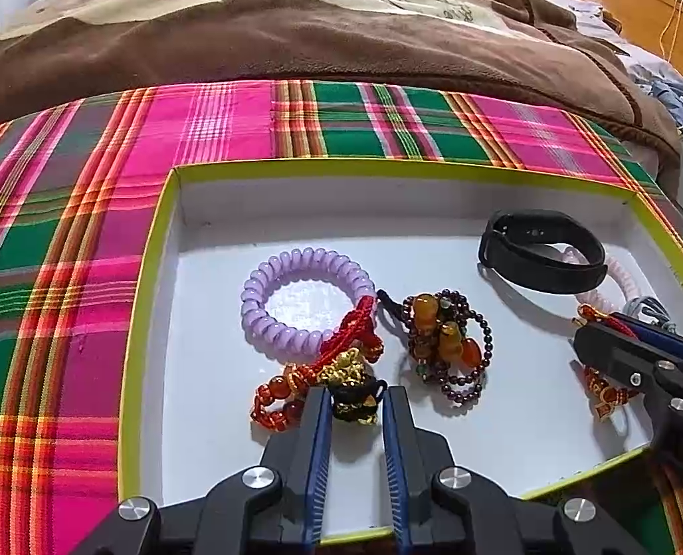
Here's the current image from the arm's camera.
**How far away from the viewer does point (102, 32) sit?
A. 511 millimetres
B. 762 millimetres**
A

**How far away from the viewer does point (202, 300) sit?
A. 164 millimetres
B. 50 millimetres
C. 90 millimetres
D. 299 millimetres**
A

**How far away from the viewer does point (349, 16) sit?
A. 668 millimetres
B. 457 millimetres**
A

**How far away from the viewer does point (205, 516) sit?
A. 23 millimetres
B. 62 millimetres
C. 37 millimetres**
B

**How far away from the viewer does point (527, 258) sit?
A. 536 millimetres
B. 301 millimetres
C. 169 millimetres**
C

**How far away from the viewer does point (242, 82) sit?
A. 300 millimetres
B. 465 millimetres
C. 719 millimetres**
A

